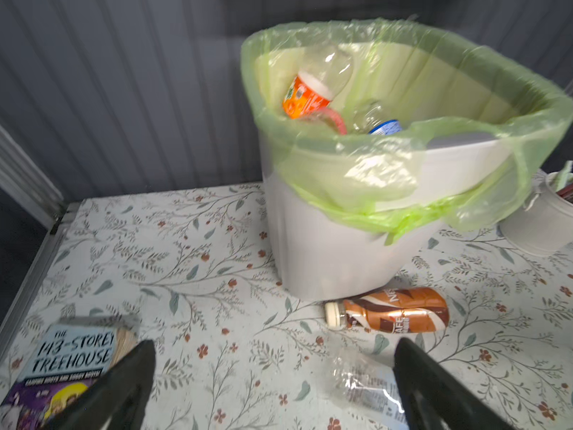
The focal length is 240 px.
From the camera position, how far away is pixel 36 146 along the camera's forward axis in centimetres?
43.5

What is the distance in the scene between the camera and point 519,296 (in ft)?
1.40

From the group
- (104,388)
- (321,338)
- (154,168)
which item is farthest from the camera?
(154,168)

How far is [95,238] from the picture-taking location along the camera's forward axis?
0.46 metres

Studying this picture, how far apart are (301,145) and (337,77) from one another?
0.25 metres

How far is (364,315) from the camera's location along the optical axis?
0.35 meters

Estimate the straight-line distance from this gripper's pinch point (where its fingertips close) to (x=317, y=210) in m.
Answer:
0.13

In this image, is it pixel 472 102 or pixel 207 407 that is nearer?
pixel 472 102

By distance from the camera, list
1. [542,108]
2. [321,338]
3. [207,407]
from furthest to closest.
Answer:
[321,338]
[207,407]
[542,108]

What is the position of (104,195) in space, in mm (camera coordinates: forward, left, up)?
(547, 431, 42)

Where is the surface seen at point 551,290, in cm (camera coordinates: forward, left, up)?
(43.7, -45.1, -12.1)

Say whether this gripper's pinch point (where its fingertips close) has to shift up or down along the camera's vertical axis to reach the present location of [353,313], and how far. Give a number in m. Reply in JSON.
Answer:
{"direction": "down", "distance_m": 0.083}

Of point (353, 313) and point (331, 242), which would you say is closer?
point (331, 242)

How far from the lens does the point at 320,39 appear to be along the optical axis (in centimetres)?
31.5

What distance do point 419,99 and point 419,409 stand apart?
1.119ft

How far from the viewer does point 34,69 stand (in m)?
0.35

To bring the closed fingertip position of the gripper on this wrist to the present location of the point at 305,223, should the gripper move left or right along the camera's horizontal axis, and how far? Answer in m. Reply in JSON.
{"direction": "right", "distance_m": 0.023}

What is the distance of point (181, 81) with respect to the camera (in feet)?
1.35

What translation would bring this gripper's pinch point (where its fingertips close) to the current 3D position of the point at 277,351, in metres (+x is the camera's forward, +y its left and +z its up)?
(0.261, 0.008, -0.137)

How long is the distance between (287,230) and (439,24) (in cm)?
45.5

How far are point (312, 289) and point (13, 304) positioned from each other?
0.55 metres

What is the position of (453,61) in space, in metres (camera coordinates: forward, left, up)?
(0.282, -0.187, 0.161)

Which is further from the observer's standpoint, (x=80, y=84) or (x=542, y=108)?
(x=80, y=84)

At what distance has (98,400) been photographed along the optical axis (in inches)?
2.47

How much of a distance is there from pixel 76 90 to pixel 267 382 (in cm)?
52.7

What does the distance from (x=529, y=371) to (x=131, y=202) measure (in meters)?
0.74

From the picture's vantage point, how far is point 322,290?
0.35 metres
